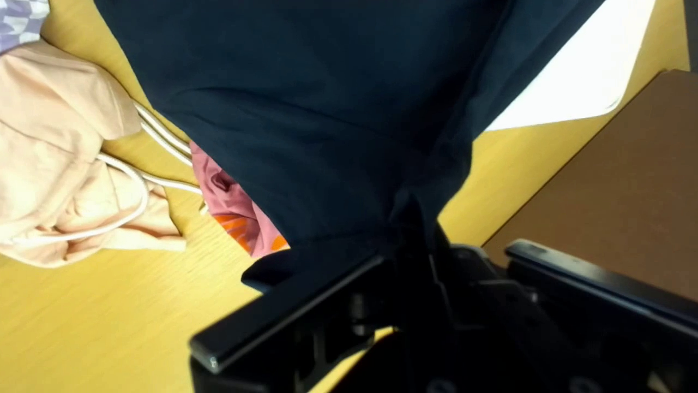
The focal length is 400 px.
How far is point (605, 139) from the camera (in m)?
0.468
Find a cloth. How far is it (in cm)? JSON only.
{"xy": [66, 107], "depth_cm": 31.5}
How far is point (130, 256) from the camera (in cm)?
41.5
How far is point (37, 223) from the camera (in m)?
0.336
